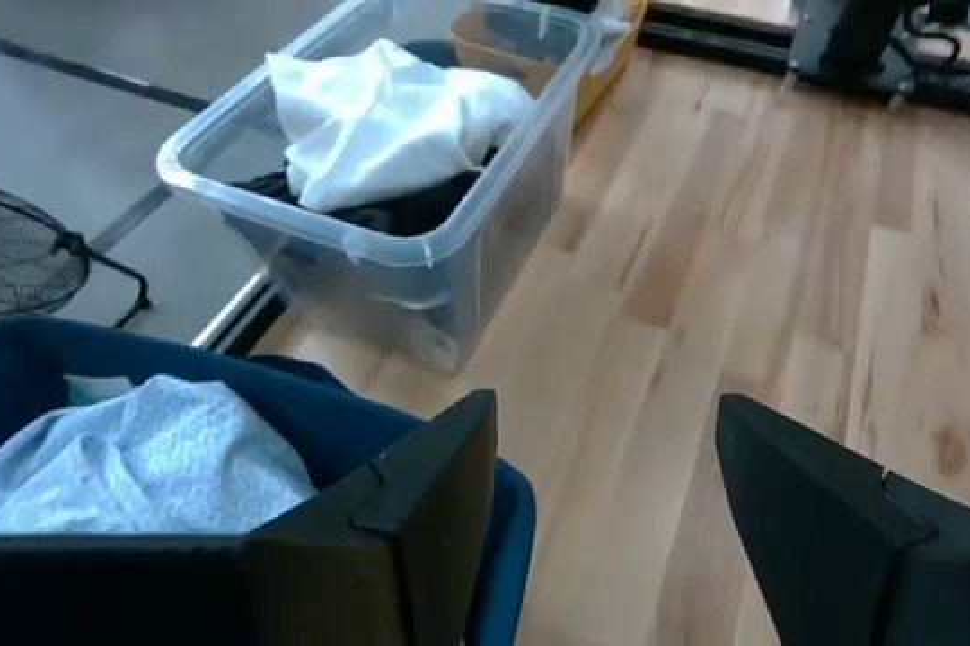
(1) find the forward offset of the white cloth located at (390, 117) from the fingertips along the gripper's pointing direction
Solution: 26.9 cm
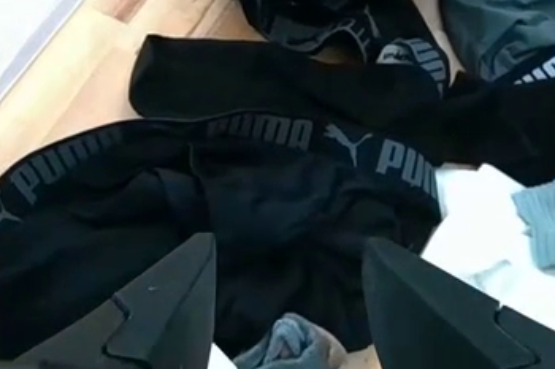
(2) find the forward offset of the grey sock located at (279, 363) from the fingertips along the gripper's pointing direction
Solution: 14.1 cm
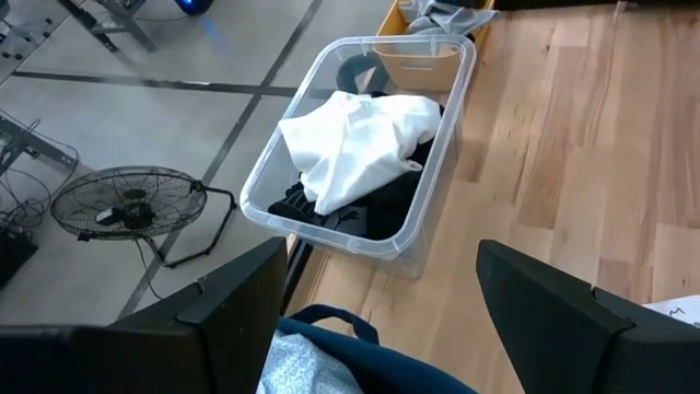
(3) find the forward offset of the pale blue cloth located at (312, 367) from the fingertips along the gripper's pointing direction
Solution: 12.1 cm
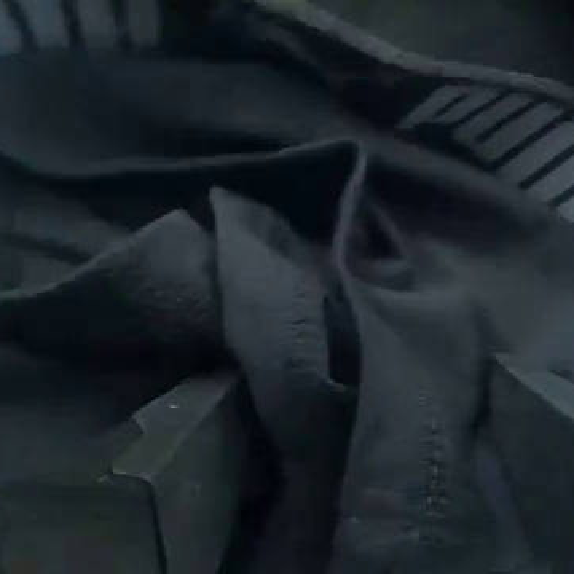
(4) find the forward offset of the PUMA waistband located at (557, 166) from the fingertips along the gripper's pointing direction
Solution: 2.4 cm
